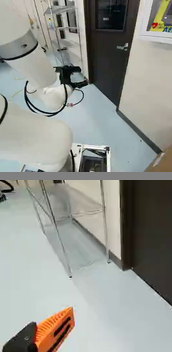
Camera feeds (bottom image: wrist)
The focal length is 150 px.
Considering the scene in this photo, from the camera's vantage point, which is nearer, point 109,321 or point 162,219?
point 162,219

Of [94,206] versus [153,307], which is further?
[94,206]

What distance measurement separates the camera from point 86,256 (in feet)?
5.62

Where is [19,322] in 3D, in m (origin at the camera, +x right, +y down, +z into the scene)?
(-0.440, 0.392, 1.203)

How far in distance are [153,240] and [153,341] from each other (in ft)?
2.17

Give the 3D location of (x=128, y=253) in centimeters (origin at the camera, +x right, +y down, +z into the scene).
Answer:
(36.7, -11.5, 131.5)

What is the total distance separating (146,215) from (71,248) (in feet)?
3.47

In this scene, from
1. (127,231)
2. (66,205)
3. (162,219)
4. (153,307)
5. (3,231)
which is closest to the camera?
(162,219)

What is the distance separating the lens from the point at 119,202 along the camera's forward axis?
1113 mm

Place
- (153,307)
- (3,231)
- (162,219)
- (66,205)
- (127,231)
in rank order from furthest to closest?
(3,231) → (66,205) → (127,231) → (153,307) → (162,219)

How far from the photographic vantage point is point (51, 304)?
127.7 cm

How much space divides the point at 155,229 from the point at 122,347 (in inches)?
30.11

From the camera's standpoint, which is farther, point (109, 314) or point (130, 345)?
point (109, 314)

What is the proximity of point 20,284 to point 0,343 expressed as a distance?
552 mm

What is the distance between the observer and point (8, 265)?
5.980ft

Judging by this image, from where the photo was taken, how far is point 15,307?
132.3cm

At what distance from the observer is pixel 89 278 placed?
1421 mm

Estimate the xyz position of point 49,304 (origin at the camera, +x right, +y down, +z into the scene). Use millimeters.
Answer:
(-262, 294, 1282)

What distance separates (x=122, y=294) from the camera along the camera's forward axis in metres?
1.20

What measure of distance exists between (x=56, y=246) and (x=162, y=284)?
1.33m

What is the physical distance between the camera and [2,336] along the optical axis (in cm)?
114.1

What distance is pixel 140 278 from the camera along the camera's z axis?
1.29m

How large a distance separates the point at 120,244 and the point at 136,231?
21.5cm
